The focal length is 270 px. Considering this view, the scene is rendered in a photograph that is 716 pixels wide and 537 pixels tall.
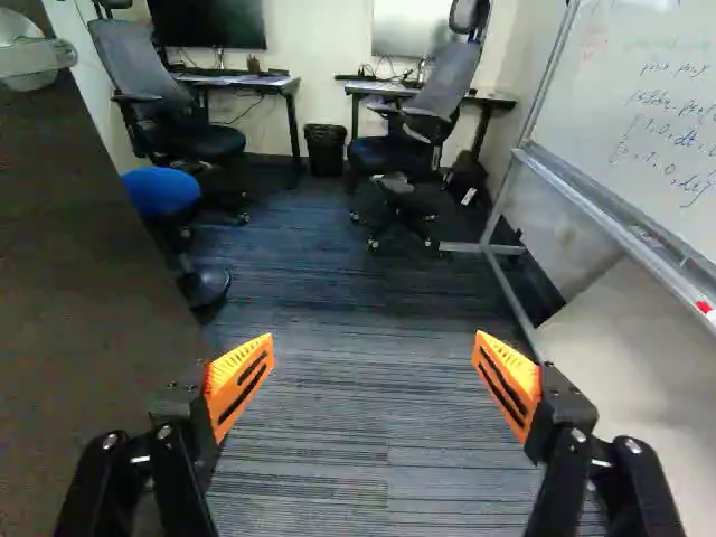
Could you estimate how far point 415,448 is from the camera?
2.977ft

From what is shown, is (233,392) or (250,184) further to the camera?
(250,184)

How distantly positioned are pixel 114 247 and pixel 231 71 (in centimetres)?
239.8

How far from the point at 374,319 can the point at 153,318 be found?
0.899 meters

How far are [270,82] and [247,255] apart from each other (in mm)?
1236

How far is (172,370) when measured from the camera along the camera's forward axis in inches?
24.61

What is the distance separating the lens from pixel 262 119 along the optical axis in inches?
97.08

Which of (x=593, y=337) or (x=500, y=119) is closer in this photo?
(x=593, y=337)

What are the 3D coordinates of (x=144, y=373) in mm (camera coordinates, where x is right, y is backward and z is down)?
(-455, -539, 192)

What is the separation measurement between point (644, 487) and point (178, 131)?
2140 millimetres

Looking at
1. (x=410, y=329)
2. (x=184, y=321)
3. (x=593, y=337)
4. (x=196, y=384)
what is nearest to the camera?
(x=196, y=384)

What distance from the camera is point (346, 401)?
1.012 meters

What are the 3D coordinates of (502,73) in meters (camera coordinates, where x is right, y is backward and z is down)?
(1.075, -2.091, -1.638)

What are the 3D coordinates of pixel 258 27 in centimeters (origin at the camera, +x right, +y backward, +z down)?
(-80.0, -192.4, -185.4)

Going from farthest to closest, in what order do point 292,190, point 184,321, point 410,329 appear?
point 292,190
point 410,329
point 184,321

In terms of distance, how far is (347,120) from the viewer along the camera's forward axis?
240.5 cm

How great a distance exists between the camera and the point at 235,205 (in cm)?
200.0

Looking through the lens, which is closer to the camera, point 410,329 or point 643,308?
point 643,308

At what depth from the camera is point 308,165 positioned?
271.3 centimetres

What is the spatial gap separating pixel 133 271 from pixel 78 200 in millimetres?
149

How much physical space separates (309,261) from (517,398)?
1.542m

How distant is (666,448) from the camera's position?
68.2cm

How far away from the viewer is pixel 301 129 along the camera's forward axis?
249.3cm
